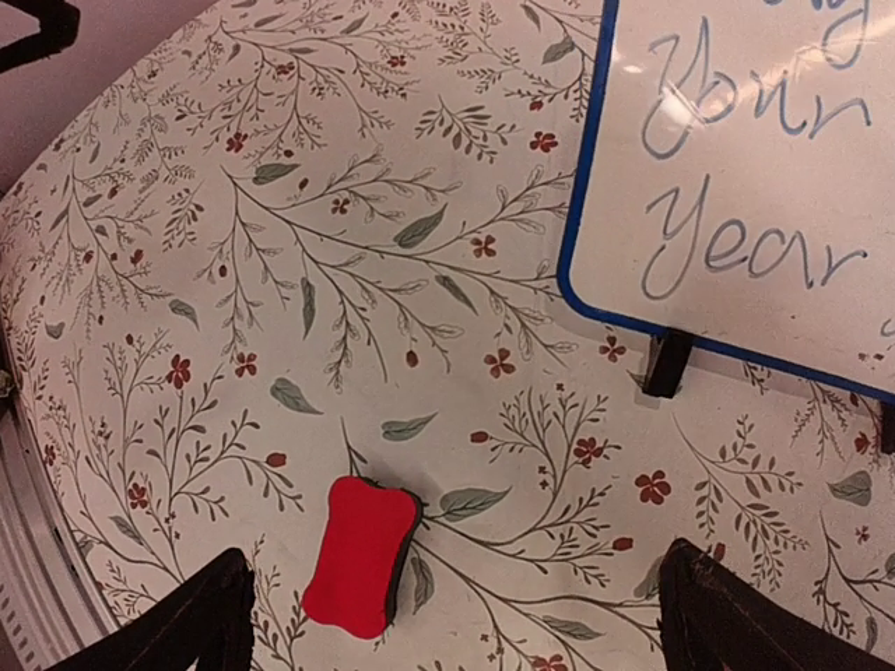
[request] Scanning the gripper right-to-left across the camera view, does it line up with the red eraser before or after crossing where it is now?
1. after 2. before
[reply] 1
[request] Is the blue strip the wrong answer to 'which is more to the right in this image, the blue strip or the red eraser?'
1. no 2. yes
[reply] 1
